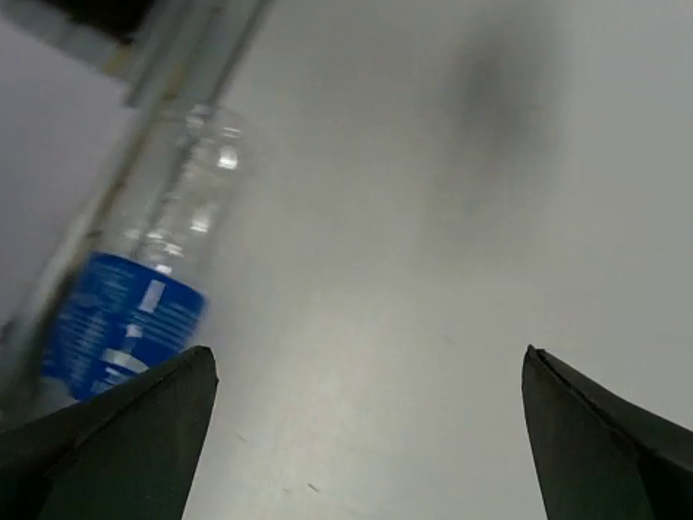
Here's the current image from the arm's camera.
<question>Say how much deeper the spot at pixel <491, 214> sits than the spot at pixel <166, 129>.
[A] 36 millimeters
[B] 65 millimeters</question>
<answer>B</answer>
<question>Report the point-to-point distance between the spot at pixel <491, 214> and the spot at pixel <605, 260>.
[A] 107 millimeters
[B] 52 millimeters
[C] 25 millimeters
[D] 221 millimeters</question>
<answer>A</answer>
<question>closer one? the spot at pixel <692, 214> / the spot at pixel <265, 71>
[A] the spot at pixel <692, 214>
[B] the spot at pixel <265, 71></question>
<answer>B</answer>
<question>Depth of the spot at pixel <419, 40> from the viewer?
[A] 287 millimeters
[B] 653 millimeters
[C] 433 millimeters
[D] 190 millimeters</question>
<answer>C</answer>
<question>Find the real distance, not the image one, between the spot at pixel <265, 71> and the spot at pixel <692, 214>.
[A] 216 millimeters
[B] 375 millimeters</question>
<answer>B</answer>
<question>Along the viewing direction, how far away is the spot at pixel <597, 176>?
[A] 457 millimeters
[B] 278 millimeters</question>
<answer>A</answer>
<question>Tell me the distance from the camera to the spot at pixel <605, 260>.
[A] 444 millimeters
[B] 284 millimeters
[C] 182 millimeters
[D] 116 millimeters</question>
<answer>A</answer>
